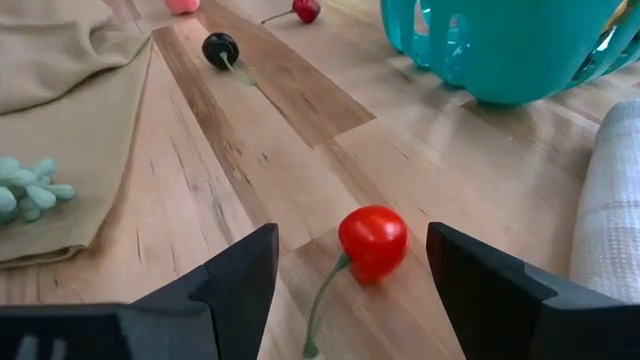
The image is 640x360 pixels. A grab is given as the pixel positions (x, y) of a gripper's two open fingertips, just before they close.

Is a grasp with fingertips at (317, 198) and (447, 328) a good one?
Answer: Yes

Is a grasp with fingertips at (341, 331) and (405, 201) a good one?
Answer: Yes

